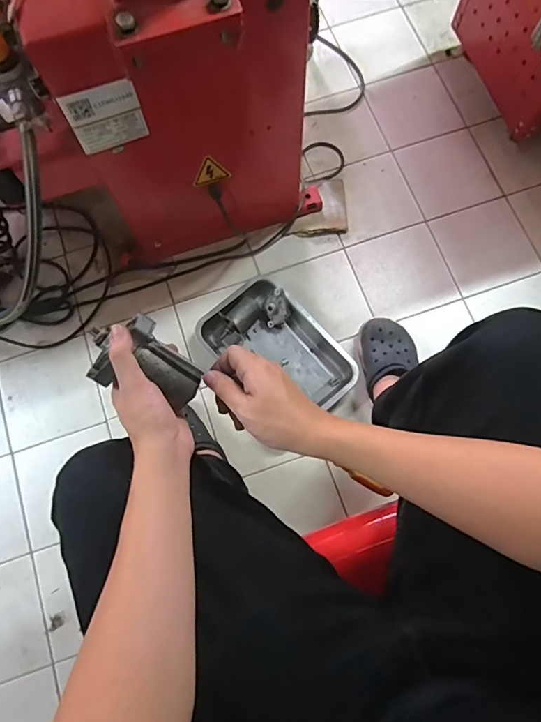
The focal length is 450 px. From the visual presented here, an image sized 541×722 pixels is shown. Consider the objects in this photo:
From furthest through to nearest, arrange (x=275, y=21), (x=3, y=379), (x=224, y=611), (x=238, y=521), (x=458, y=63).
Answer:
(x=458, y=63) → (x=3, y=379) → (x=275, y=21) → (x=238, y=521) → (x=224, y=611)

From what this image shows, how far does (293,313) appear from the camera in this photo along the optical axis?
3.229 feet

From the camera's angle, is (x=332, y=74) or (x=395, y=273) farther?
(x=332, y=74)

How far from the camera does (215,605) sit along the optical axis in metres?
0.344

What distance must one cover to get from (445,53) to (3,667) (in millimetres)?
1703

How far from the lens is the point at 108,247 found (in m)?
1.044

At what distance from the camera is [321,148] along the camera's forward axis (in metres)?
1.120

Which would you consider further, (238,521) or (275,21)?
(275,21)

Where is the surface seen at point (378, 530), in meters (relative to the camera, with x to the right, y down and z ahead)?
(0.121, 0.189, 0.503)

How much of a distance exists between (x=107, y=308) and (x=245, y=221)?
14.53 inches

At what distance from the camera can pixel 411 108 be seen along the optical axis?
1.155 m

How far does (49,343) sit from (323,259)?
0.634 metres

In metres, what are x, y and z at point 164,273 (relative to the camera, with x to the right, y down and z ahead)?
(-0.240, -0.198, 1.029)

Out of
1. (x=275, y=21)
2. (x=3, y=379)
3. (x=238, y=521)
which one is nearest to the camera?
(x=238, y=521)

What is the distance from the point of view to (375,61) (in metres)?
1.184

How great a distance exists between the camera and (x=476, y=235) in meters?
1.056

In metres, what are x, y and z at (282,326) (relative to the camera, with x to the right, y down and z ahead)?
(0.025, -0.074, 0.987)

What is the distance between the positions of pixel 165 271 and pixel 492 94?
0.875 m

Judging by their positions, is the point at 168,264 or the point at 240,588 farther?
the point at 168,264

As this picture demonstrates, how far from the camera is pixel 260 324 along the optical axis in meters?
0.989

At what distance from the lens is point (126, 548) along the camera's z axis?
1.098 feet

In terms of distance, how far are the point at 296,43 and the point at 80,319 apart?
26.86 inches

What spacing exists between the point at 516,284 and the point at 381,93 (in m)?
0.591
